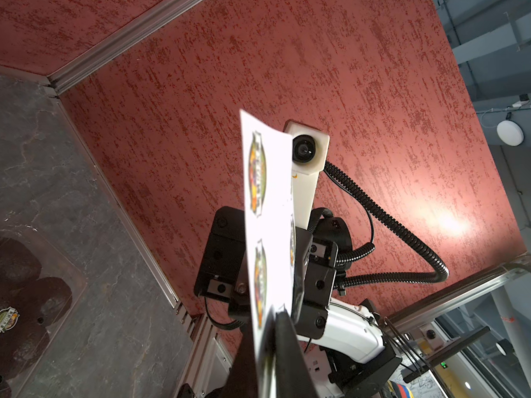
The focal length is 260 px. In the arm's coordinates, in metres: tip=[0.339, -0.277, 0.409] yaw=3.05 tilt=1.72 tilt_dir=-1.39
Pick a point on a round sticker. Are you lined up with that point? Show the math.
Round sticker: pixel (6, 319)
Where the gripper would land, going straight down: left of the image
Offset right in the image ≈ -0.035 m (as if seen from straight overhead; perspective puts the point's pixel right of the landing spot)
Offset up in the image ≈ 0.171 m
Image right, in the arm's axes = (cos(yaw), sin(yaw)) = (cos(3.05), sin(3.05)) = (-0.996, 0.091)
Image up, in the arm's axes = (-sin(yaw), cos(yaw)) = (-0.091, -0.996)
Move = offset right × image right + offset up × image up = -0.035 × (-0.996, 0.091) + 0.171 × (-0.091, -0.996) = (0.019, -0.174) m
New position = tip + move = (0.339, -0.277) + (0.019, -0.174) = (0.358, -0.451) m
Distance to move = √(0.019² + (-0.174)²) = 0.175 m
Lined up (within 0.02 m)? 0.175 ≥ 0.02, so no
